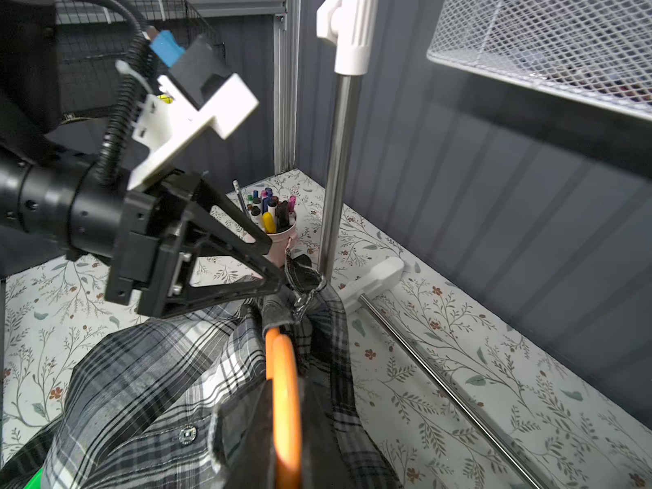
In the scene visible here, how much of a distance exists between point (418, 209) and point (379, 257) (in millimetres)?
119

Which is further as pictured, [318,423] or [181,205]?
[181,205]

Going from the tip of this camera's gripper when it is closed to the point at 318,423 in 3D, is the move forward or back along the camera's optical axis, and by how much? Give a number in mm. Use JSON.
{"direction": "back", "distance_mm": 28}

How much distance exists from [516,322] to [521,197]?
210mm

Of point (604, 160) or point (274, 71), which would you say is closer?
point (604, 160)

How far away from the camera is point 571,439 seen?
0.41 m

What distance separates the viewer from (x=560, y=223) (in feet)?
1.37

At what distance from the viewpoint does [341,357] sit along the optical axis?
0.28 meters

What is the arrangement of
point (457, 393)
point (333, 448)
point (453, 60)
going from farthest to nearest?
1. point (457, 393)
2. point (453, 60)
3. point (333, 448)

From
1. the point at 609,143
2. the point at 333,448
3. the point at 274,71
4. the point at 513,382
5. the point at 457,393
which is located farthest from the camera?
the point at 274,71

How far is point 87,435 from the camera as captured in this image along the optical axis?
0.20 metres

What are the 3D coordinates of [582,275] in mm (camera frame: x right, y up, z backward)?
(345, -39, -424)

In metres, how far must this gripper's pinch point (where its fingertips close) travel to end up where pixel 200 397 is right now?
0.17

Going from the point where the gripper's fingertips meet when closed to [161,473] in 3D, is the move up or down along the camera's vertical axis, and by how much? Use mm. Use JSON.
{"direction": "down", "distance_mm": 91}

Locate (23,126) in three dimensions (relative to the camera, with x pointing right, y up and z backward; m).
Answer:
(-0.149, 0.054, -0.115)

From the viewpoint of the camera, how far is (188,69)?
0.14 metres

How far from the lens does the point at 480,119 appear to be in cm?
43.7

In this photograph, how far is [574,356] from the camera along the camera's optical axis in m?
0.47

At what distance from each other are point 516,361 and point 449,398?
0.460 ft

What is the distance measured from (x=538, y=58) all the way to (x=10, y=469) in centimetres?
64.3

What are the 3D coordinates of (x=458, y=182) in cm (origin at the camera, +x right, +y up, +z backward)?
(21.9, 9.9, -49.6)

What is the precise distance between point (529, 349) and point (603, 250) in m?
0.18

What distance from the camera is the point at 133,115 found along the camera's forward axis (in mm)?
141

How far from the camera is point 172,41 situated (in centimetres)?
14.2

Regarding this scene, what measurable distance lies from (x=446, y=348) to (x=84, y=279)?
2.169ft

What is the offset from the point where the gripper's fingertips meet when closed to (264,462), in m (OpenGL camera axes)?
(-0.001, 0.006, 0.038)

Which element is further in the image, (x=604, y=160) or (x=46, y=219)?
(x=604, y=160)
